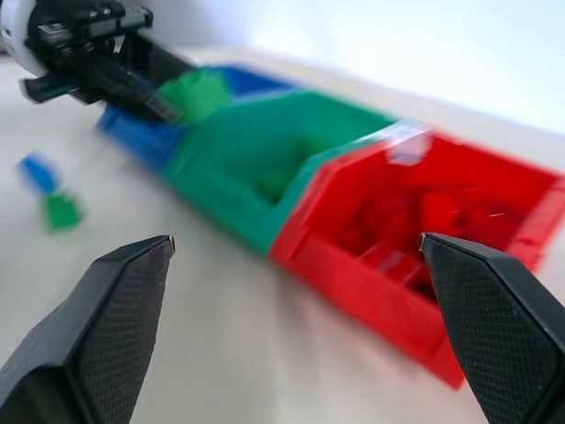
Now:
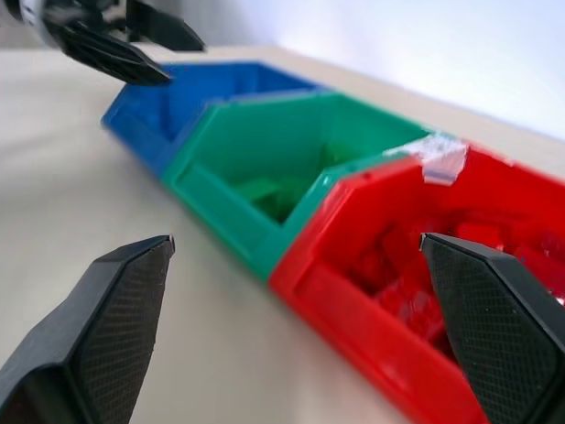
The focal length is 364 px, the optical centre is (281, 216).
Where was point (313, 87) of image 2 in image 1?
[291, 87]
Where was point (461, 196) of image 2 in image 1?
[424, 174]
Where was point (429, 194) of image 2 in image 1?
[396, 174]
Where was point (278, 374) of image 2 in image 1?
[284, 328]
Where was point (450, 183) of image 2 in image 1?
[412, 164]
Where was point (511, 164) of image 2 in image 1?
[460, 144]
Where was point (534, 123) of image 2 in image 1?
[487, 106]
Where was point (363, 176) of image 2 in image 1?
[341, 161]
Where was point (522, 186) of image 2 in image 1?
[472, 161]
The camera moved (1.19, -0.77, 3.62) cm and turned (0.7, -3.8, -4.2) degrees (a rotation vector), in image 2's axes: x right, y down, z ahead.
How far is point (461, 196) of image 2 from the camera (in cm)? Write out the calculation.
In image 1: (424, 174)
Lens distortion: small
With the camera's turn undone = (424, 174) rotated by (-0.7, 3.8, 4.2) degrees = (455, 189)
Disparity in y = 189 - 196 = -7 px, too small to triangulate
Depth ≈ 25.6 cm
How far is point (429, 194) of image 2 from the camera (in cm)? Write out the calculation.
In image 1: (396, 174)
Lens distortion: small
With the camera's turn undone = (396, 174) rotated by (-0.7, 3.8, 4.2) degrees = (426, 187)
Disparity in y = 187 - 194 = -7 px, too small to triangulate
Depth ≈ 24.0 cm
